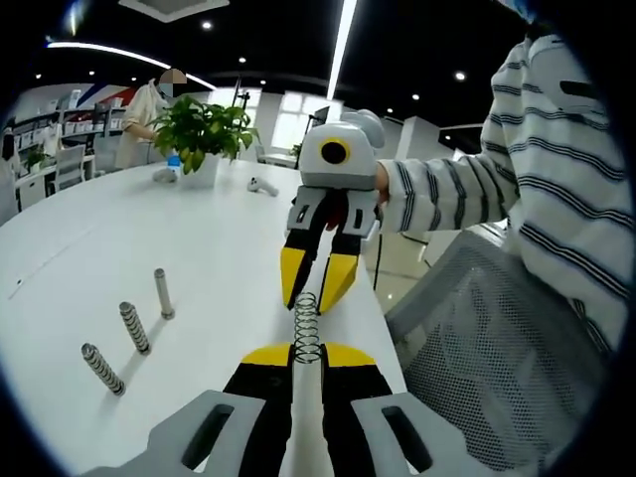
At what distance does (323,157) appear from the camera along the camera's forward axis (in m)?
0.183

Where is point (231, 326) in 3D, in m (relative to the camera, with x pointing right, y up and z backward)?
(-0.088, -0.085, -0.203)

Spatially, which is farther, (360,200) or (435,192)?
(435,192)

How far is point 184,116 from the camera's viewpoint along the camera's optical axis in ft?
1.535

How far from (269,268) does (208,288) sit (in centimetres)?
10.5

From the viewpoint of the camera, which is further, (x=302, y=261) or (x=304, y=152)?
(x=304, y=152)

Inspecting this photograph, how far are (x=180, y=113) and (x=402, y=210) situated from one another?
682 mm

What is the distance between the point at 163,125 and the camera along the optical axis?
1.562ft

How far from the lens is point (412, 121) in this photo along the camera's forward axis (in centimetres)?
372.7

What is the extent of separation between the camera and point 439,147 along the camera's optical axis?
3846mm

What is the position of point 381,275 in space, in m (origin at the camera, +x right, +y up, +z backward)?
(0.730, -0.303, -2.136)

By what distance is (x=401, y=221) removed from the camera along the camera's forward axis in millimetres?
272

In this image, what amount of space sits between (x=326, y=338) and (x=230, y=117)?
26.68 inches

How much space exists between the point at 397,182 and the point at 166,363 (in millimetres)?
333

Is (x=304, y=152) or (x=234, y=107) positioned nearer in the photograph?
(x=304, y=152)

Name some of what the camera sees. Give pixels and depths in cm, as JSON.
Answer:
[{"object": "spring", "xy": [305, 324], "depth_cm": 13.7}, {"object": "potted plant", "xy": [203, 129], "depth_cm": 50.9}]

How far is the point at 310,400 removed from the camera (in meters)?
0.147

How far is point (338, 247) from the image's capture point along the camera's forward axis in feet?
0.551
